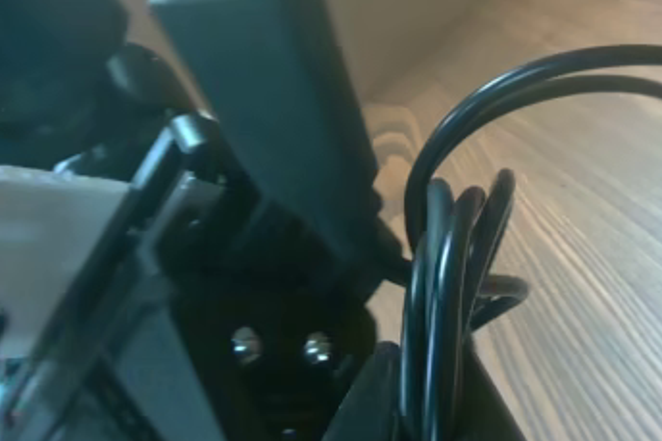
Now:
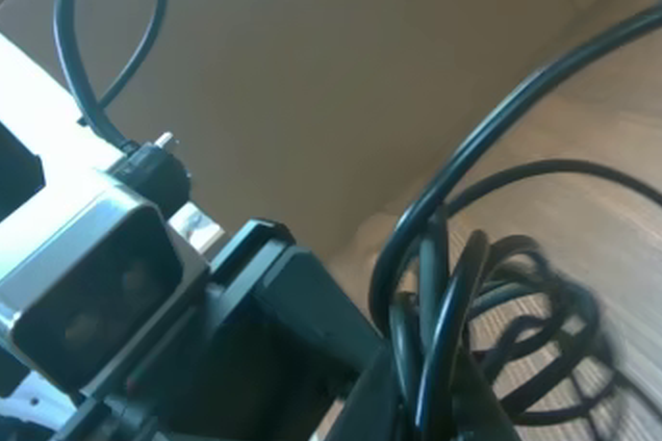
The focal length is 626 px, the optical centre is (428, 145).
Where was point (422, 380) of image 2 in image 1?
on the gripper
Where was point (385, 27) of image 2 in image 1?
out of view
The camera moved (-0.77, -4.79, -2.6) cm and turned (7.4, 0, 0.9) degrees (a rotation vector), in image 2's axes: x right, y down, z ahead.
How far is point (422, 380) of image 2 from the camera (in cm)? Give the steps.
Same point in image 1: it moves with the camera, so can't triangulate
Depth ≈ 7.7 cm
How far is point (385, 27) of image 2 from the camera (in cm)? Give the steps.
Same point in image 1: out of view, so can't triangulate
Depth ≈ 98.1 cm
